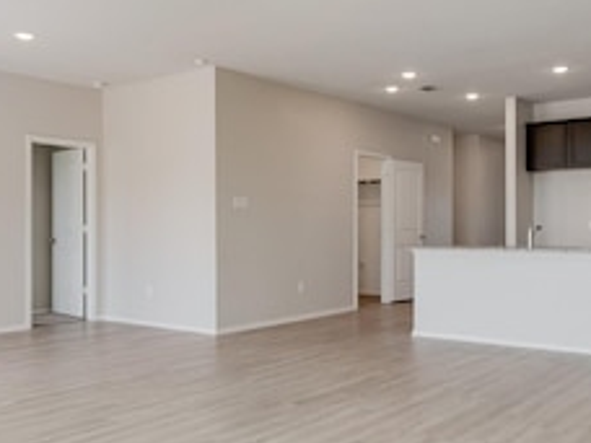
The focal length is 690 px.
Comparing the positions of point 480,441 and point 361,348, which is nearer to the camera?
point 480,441

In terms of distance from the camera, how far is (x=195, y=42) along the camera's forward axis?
19.6 ft

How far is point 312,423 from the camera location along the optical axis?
12.7 ft

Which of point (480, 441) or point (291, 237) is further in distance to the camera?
point (291, 237)

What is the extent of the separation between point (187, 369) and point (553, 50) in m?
4.19

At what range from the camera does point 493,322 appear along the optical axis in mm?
6411

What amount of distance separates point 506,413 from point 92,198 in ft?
17.9

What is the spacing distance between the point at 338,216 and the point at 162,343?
9.77 feet

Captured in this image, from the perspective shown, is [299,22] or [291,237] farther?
[291,237]

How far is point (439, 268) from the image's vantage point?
6761 mm

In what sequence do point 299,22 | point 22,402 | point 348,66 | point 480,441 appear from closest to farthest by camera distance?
point 480,441, point 22,402, point 299,22, point 348,66

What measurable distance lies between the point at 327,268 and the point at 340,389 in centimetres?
380

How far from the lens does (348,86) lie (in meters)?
7.87

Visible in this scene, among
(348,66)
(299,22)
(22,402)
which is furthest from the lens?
(348,66)

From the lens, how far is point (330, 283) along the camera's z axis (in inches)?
333

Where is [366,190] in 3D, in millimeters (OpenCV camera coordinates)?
(1051, -468, 10217)

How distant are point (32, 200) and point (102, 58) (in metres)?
2.31

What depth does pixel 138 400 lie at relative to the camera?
14.4ft

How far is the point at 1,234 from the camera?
7.17 metres

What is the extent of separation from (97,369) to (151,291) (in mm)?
2268

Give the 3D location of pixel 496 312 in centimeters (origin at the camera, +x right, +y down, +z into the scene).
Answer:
(185, 83, 639)

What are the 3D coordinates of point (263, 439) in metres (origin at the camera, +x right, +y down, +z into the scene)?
(-0.17, 1.12, 3.60)

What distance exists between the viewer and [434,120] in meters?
10.3
